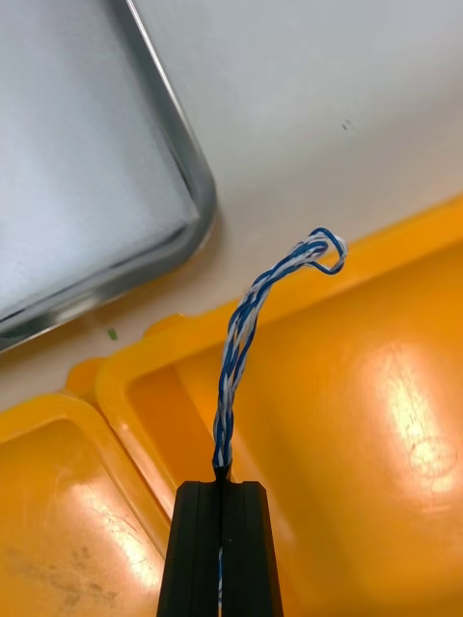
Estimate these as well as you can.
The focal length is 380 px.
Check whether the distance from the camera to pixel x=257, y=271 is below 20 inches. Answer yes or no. Yes
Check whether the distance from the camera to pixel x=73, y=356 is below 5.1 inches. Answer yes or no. No
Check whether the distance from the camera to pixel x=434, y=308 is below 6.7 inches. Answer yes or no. No
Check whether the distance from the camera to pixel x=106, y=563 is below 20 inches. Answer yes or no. Yes
